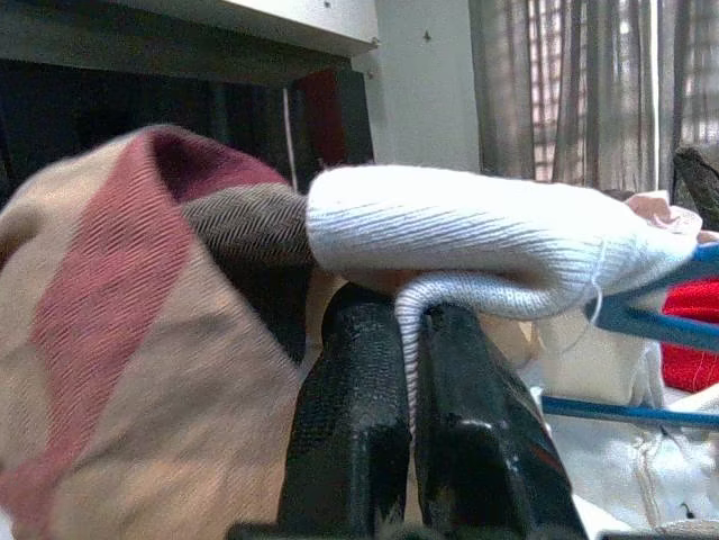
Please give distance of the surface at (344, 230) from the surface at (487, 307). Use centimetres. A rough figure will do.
Around 3 centimetres, point to point.
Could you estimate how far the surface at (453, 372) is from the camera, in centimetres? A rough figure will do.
6 centimetres, roughly.
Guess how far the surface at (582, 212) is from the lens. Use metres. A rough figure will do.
I'd estimate 0.08 metres.
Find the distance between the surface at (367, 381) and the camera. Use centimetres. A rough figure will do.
Close to 6 centimetres.
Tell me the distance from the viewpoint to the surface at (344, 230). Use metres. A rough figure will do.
0.07 metres, roughly.
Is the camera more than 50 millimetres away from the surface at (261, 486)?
Yes
